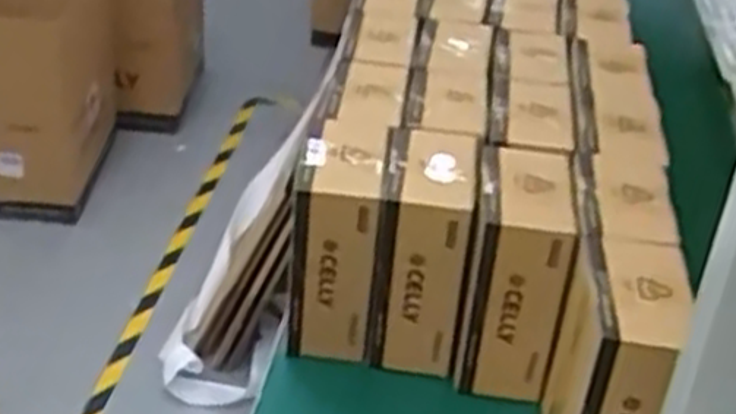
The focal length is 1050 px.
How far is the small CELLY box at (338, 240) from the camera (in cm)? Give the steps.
Edges: (345, 120), (320, 358)
Real span ≈ 24.5 cm
Span in the image = √((345 − 320)² + (358 − 120)²) = 239 px
Distance from the camera = focal length × real span ÷ span in the image = 1050 × 24.5 ÷ 239 = 107.6 cm
